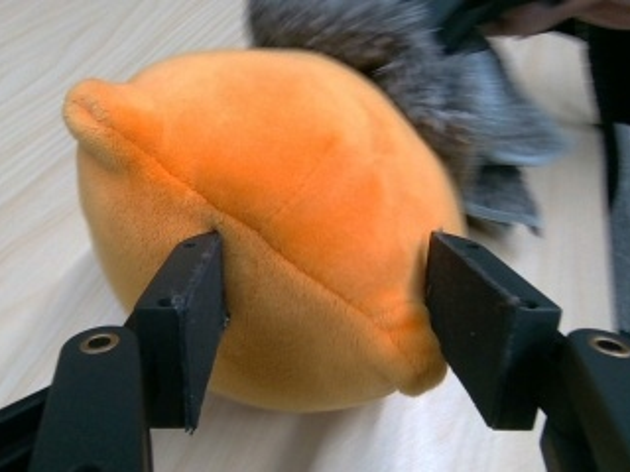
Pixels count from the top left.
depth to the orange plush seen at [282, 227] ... 9 centimeters
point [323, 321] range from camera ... 9 centimeters
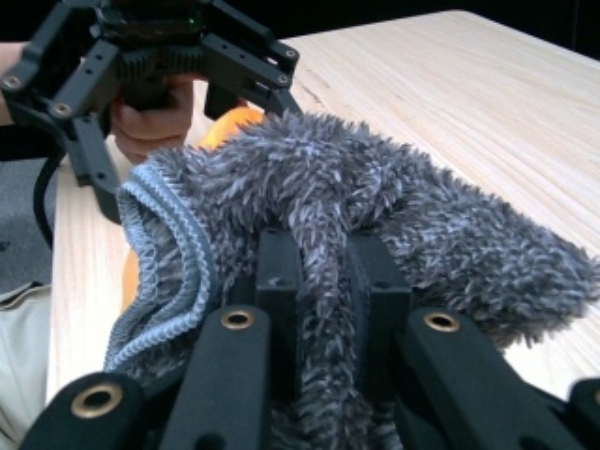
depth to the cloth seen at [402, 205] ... 10 centimeters
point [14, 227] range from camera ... 129 centimeters
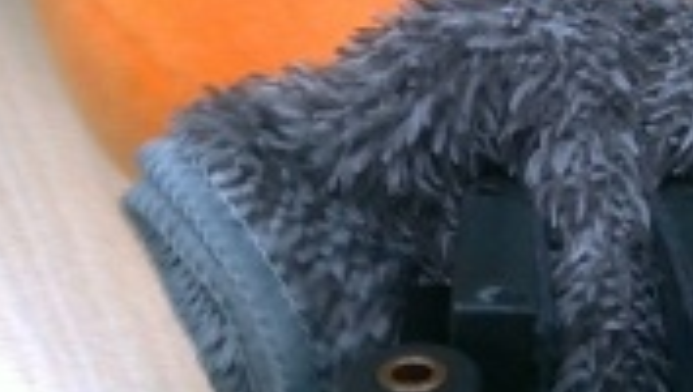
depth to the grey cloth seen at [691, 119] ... 9 centimeters
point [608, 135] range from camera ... 9 centimeters
